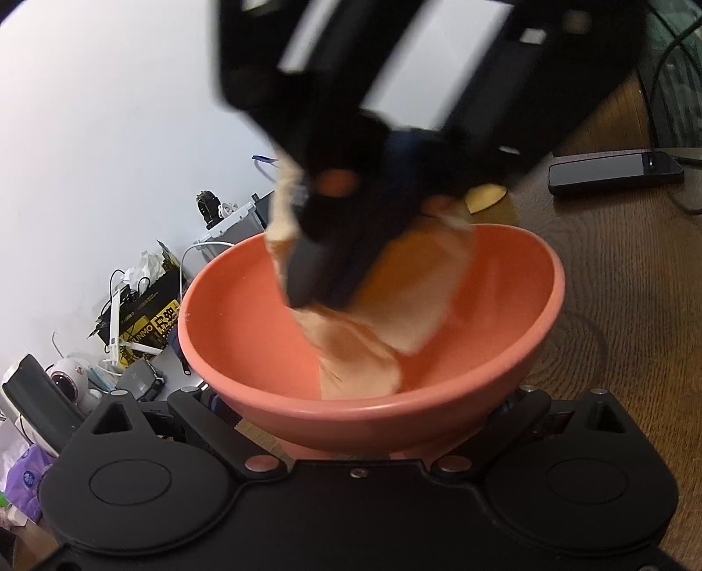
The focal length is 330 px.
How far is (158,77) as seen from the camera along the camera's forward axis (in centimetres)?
51.5

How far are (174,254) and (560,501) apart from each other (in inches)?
28.81

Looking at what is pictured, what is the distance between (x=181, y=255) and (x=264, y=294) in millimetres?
586

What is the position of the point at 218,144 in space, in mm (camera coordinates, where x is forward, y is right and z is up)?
(634, -307, 347)

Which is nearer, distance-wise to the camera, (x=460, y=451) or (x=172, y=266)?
(x=460, y=451)

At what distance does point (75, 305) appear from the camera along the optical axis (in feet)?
1.650

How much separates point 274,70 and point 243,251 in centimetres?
10.4

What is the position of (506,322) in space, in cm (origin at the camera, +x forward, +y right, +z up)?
(12.1, 6.1, -1.0)

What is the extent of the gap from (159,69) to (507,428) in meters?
0.860

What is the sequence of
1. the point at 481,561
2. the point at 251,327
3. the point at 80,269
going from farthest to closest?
the point at 80,269 > the point at 251,327 > the point at 481,561

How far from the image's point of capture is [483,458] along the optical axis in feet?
0.201

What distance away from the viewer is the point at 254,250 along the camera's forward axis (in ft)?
0.507

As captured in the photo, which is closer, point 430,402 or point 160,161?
point 430,402

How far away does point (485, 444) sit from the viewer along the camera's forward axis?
66mm

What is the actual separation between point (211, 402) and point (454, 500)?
81 mm

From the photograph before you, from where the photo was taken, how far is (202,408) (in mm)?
83

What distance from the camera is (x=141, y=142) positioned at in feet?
1.759

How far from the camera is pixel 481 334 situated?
0.132 meters

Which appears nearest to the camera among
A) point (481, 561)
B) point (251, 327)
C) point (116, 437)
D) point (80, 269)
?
point (481, 561)

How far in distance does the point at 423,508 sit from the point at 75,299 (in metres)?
0.755

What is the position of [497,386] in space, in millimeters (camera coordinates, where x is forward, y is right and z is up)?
(68, 33, -20)

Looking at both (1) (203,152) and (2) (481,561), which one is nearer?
(2) (481,561)

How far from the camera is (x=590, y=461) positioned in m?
0.051
